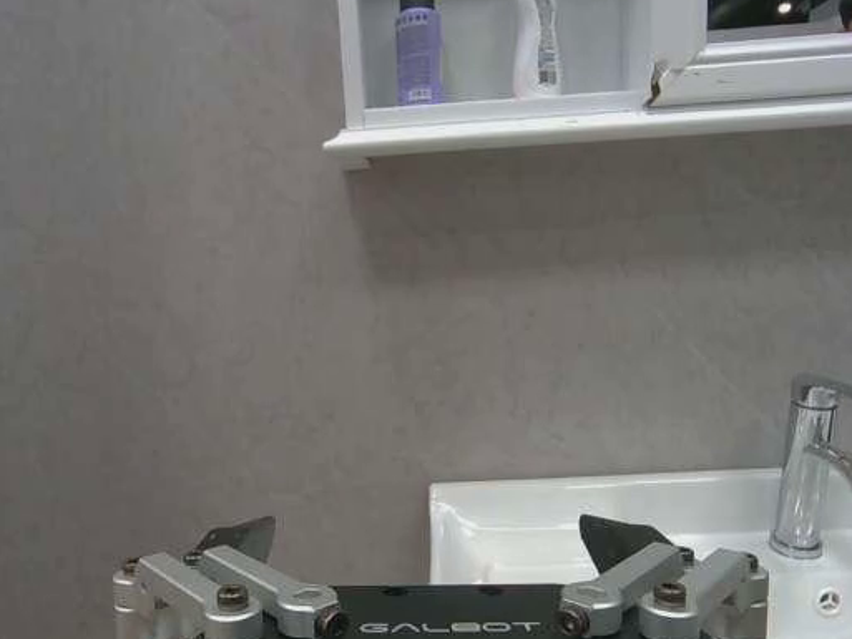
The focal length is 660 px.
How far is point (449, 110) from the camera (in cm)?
60.7
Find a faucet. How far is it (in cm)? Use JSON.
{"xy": [817, 395], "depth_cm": 64.9}
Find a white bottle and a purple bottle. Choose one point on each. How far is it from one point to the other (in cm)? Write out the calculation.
White bottle: pixel (537, 62), depth ≈ 62.1 cm
Purple bottle: pixel (419, 37), depth ≈ 62.3 cm
Offset in the image plane ≈ 11.5 cm
Depth offset = 62.3 - 62.1 = 0.2 cm
Total distance = sqrt(offset in the image plane^2 + depth offset^2) = sqrt(11.5^2 + 0.2^2) = 11.5 cm
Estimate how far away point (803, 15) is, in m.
0.602
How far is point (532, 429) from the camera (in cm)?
76.7
